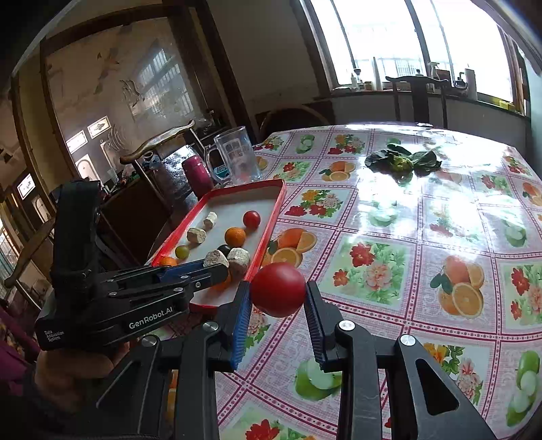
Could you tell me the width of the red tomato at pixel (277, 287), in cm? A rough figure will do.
3 centimetres, roughly.
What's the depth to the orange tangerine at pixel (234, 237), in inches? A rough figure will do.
Maybe 13 inches.
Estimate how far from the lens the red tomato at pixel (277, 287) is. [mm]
Depth: 104 millimetres.
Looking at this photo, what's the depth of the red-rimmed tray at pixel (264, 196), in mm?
Estimated at 444 millimetres.
